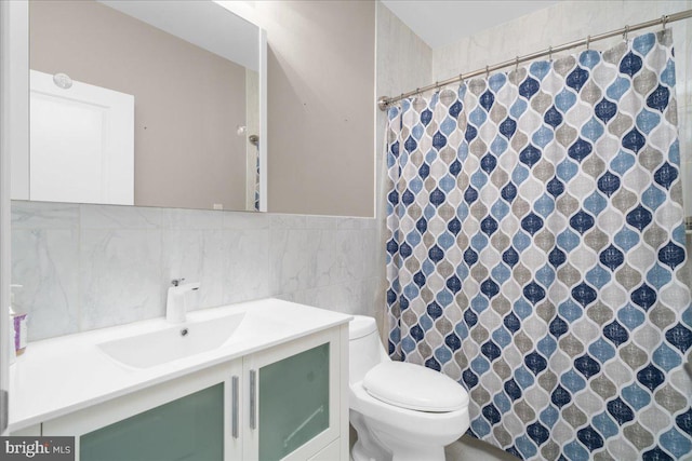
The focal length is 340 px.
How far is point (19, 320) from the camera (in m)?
0.745
